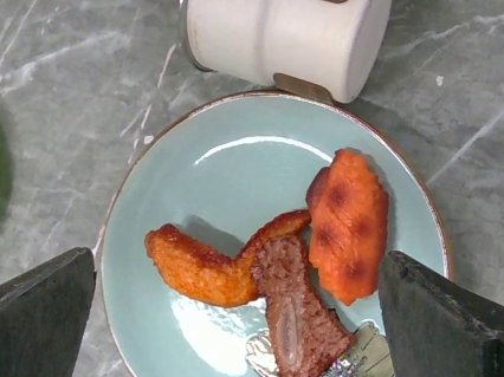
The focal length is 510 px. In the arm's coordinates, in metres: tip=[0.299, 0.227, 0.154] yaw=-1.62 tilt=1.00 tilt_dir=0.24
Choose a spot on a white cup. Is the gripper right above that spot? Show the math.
White cup: pixel (269, 33)
Where the gripper would land: (337, 248)
Offset right in the picture ≈ -0.020 m
Offset up in the picture ≈ 0.098 m
Picture right, in the arm's axes = (cos(yaw), sin(yaw)) = (cos(-1.62), sin(-1.62)) = (-0.049, -0.999)
Picture up, in the arm's axes = (-sin(yaw), cos(yaw)) = (0.999, -0.049)
Move = offset right × picture right + offset up × picture up = -0.020 × (-0.049, -0.999) + 0.098 × (0.999, -0.049) = (0.099, 0.015) m
Target = tip + move = (0.299, 0.227) + (0.099, 0.015) = (0.398, 0.242) m
Length of the move = √(0.099² + 0.015²) = 0.100 m
Lined up (within 0.02 m)? 0.100 ≥ 0.02, so no
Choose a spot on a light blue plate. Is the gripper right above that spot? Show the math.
Light blue plate: pixel (223, 174)
Where the gripper would land: (337, 248)
Offset right in the picture ≈ -0.071 m
Offset up in the picture ≈ 0.042 m
Picture right, in the arm's axes = (cos(yaw), sin(yaw)) = (cos(-1.62), sin(-1.62)) = (-0.049, -0.999)
Picture up, in the arm's axes = (-sin(yaw), cos(yaw)) = (0.999, -0.049)
Move = offset right × picture right + offset up × picture up = -0.071 × (-0.049, -0.999) + 0.042 × (0.999, -0.049) = (0.045, 0.069) m
Target = tip + move = (0.299, 0.227) + (0.045, 0.069) = (0.344, 0.296) m
Length of the move = √(0.045² + 0.069²) = 0.082 m
Lined up (within 0.02 m)? 0.082 ≥ 0.02, so no
